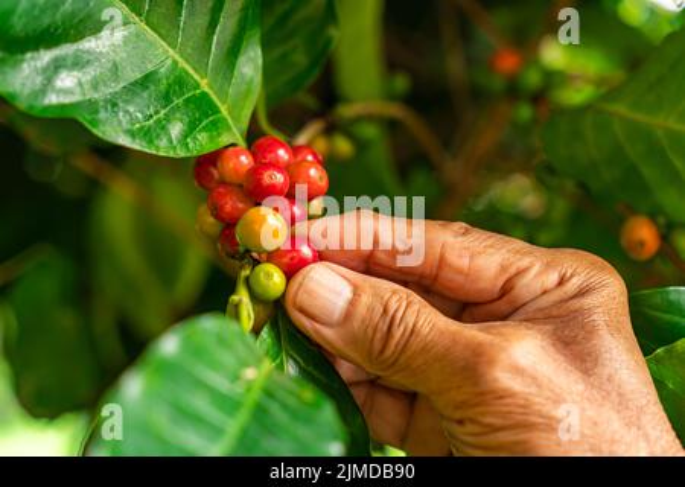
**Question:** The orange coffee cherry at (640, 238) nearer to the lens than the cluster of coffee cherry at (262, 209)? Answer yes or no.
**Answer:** no

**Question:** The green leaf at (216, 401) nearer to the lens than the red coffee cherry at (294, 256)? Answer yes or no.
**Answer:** yes

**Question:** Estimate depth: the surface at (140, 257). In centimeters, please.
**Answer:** 63.2

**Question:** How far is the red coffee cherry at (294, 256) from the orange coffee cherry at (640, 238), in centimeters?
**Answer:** 14.7

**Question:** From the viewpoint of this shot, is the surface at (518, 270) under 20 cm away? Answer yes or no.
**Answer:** no

